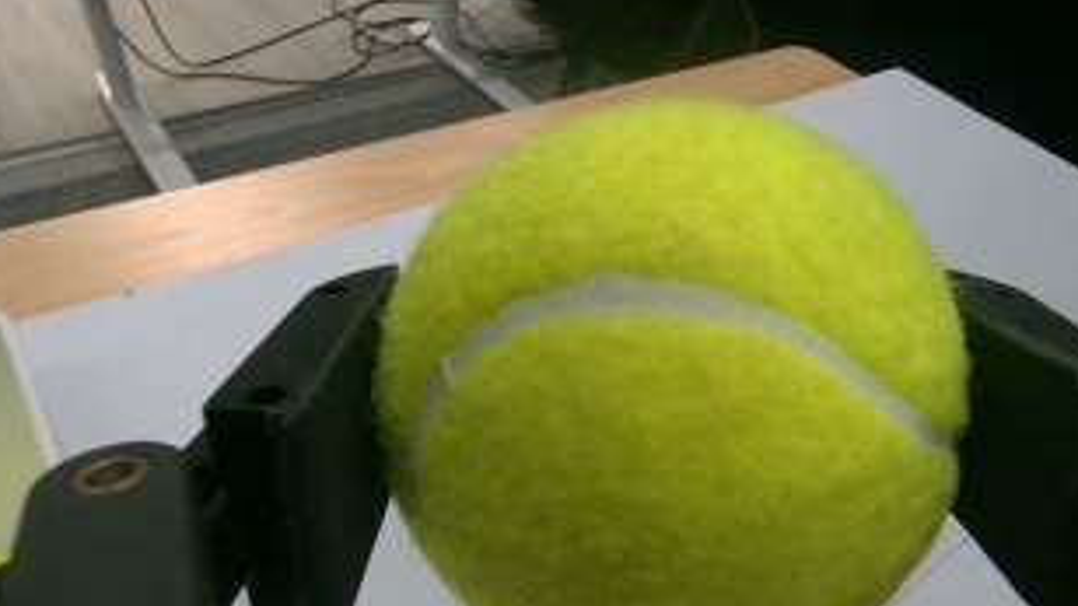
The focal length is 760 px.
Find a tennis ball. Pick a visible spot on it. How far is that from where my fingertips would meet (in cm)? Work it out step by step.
Where the fingertips would meet: at (642, 352), depth ≈ 10.8 cm
Tennis ball: at (673, 366), depth ≈ 5.6 cm
Ahead = object depth - fingertip depth = 5.6 - 10.8 = -5.2 cm
Right of the fingertips ≈ 0.0 cm
Down from the fingertips ≈ 0.3 cm
Total distance = √(ahead² + right² + down²) = √((-5.2)² + 0.0² + 0.3²) = 5.2 cm
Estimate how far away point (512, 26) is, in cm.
225.7
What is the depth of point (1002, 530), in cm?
8.5
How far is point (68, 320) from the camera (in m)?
0.32
